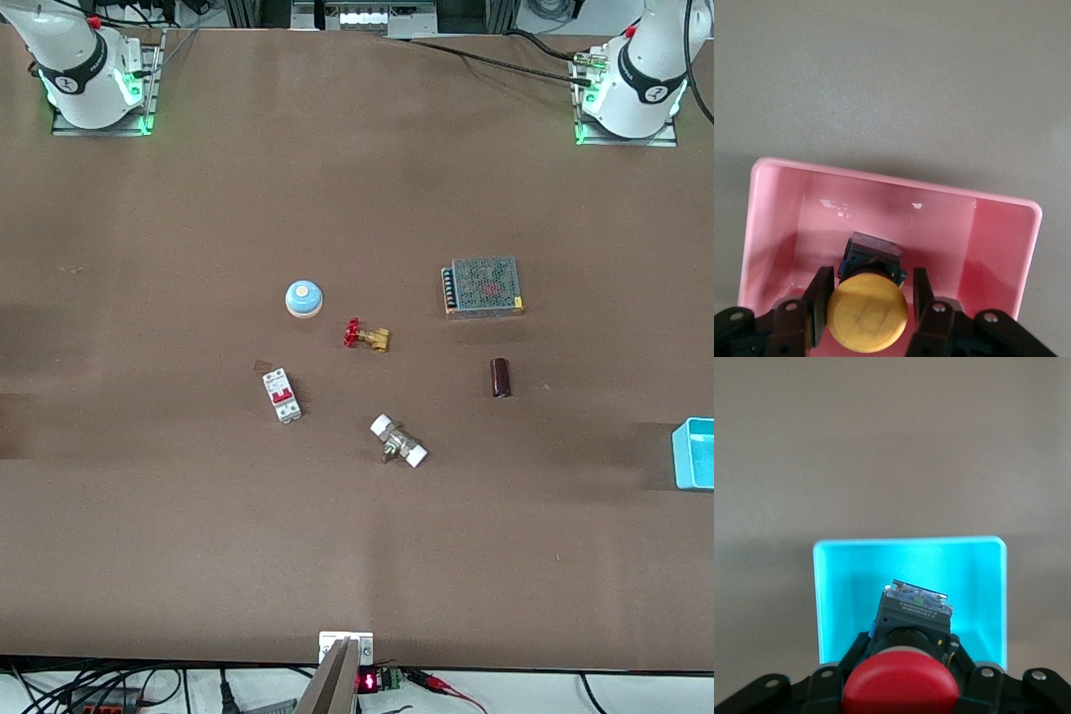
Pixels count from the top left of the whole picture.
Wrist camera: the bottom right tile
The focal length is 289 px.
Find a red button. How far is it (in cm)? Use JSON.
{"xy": [901, 688], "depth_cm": 8.9}
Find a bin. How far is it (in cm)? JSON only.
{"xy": [910, 561], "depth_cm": 28.5}
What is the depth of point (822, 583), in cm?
22.2
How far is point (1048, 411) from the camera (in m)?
0.278
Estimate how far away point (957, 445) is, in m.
0.279
